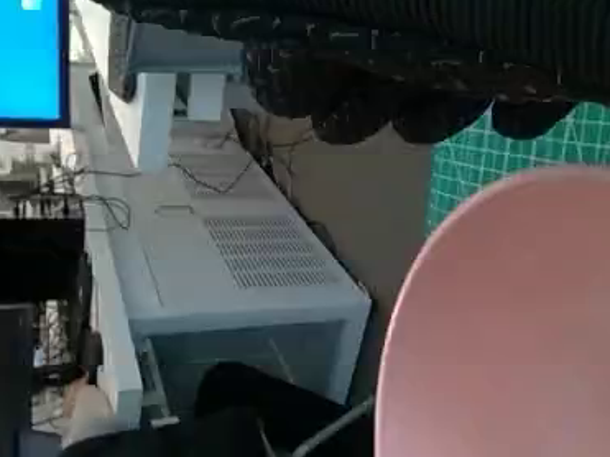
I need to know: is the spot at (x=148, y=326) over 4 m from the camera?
No.
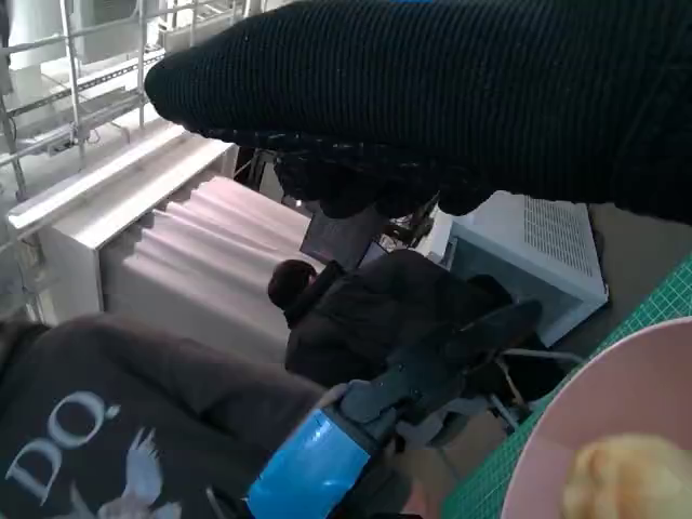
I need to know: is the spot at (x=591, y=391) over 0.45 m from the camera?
No.
